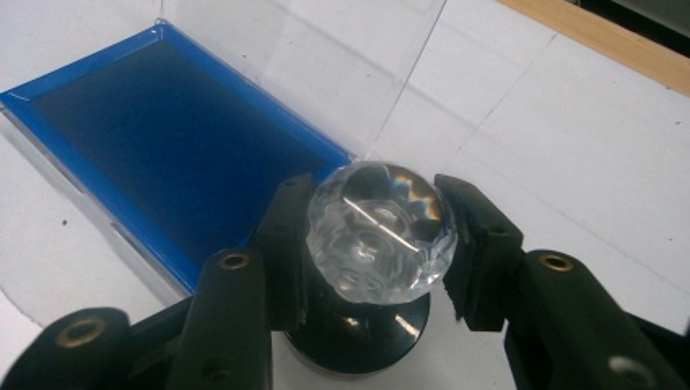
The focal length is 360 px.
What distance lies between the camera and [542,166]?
187 millimetres

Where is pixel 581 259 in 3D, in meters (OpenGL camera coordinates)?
(0.108, -0.029, -0.160)

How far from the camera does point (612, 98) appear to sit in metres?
0.225

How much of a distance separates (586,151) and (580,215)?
46 millimetres

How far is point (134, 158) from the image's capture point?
14.4cm

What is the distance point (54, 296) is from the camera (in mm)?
127

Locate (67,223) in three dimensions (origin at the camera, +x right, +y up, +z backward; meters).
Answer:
(-0.112, -0.012, -0.141)

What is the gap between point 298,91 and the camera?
0.196m

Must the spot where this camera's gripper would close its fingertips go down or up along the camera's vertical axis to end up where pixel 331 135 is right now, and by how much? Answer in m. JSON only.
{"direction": "up", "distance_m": 0.037}

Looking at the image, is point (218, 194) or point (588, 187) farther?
point (588, 187)

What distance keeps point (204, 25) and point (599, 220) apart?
9.73 inches

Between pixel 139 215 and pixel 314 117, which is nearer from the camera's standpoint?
pixel 139 215

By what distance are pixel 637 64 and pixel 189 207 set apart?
0.342 meters

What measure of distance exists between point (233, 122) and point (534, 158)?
15.6 cm

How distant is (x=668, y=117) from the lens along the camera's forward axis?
221 mm

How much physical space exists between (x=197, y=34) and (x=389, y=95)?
0.398ft

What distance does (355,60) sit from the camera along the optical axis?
21.6 cm

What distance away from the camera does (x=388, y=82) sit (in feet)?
0.686

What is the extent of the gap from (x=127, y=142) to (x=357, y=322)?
123mm

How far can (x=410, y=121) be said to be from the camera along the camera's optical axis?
0.636 ft

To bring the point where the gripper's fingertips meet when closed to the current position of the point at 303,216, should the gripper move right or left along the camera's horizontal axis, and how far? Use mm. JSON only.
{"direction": "left", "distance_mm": 19}

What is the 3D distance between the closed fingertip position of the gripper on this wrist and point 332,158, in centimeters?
4.9

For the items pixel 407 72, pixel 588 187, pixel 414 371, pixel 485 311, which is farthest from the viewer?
pixel 407 72

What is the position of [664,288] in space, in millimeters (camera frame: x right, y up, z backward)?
(143, -42, -157)

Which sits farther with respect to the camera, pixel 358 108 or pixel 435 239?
pixel 358 108

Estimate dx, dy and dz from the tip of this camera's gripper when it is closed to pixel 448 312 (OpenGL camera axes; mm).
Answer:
(32, -40, -27)

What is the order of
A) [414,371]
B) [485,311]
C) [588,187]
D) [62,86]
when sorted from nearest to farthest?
[485,311] < [414,371] < [62,86] < [588,187]
